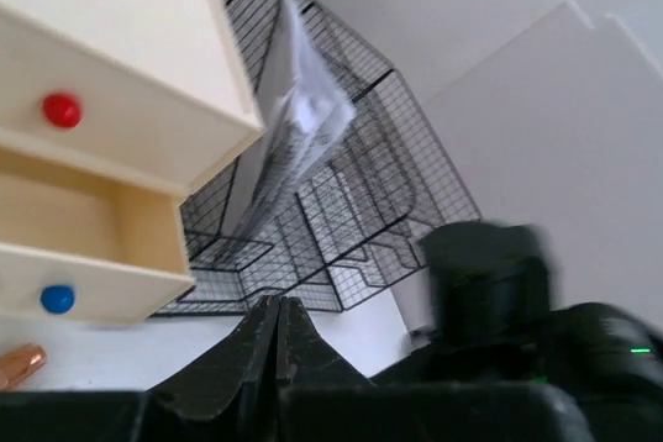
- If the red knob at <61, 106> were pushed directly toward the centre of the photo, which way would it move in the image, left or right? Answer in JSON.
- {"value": "right"}
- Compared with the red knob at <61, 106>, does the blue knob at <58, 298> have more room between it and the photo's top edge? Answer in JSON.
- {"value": "yes"}
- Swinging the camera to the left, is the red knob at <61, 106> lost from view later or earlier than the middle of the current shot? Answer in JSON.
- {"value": "later"}
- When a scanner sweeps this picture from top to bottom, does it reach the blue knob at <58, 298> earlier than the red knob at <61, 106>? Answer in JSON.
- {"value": "no"}
